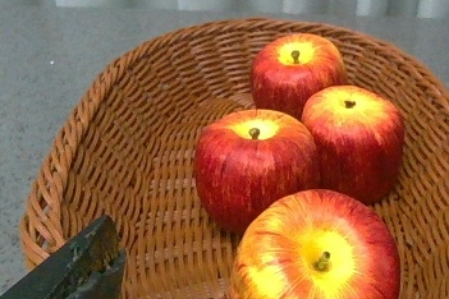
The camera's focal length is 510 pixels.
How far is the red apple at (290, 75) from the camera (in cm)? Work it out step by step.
True size ≈ 7.0 cm
Edges: (254, 103), (331, 44)
Apparent size = √((331 - 254)² + (103 - 44)²) = 97 px
Distance from the camera = focal length · true size / apparent size = 510 · 7.0 / 97 = 36.8 cm
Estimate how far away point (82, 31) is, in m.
0.601
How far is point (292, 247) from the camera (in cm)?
20.0
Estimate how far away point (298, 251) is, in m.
0.200
